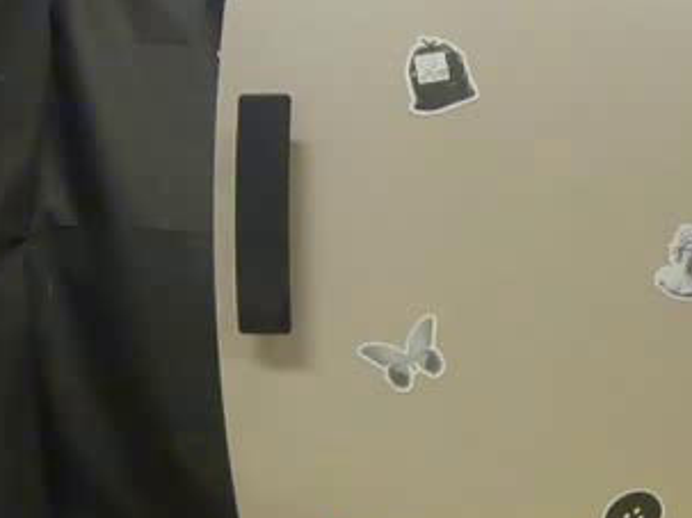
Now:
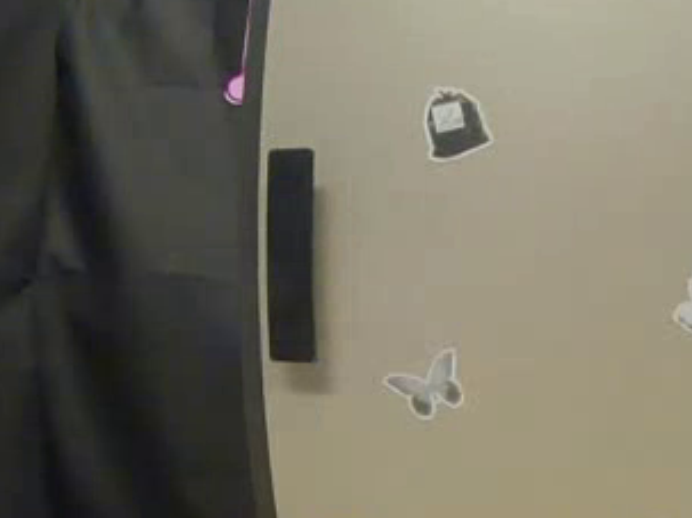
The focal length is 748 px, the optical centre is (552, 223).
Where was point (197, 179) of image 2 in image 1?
[188, 136]
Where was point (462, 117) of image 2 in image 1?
[446, 68]
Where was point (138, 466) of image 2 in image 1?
[127, 422]
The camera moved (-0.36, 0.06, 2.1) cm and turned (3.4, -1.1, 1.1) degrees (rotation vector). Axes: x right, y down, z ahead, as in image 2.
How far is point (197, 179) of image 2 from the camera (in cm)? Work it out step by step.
In image 1: (188, 136)
Lens distortion: too large to triangulate
Depth by eye ~ 107.8 cm
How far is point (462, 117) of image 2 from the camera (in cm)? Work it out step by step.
In image 1: (446, 68)
Lens distortion: too large to triangulate
Depth by eye ~ 47.1 cm
